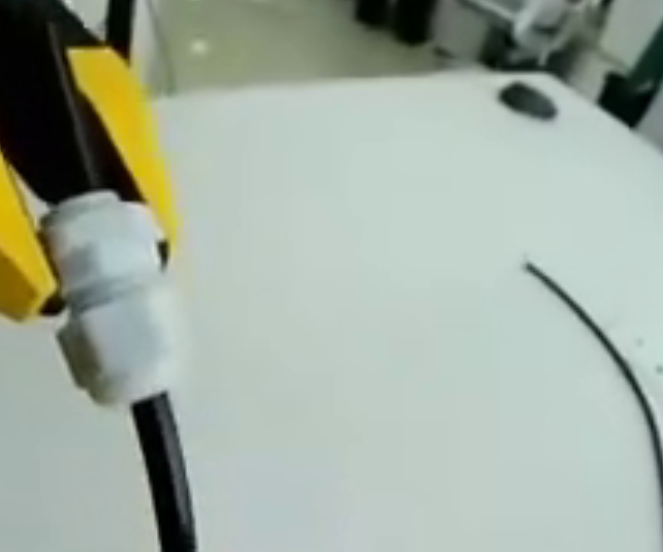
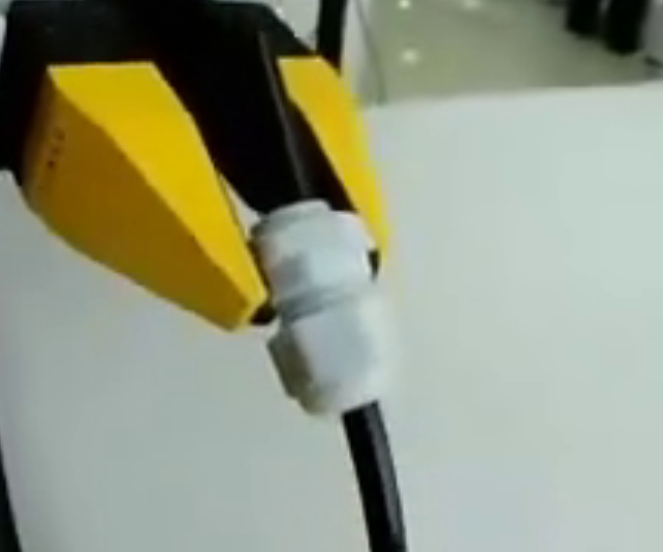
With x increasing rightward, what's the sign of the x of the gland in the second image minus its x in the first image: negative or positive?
positive
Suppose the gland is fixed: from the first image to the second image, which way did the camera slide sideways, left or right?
left
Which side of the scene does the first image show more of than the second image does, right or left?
right
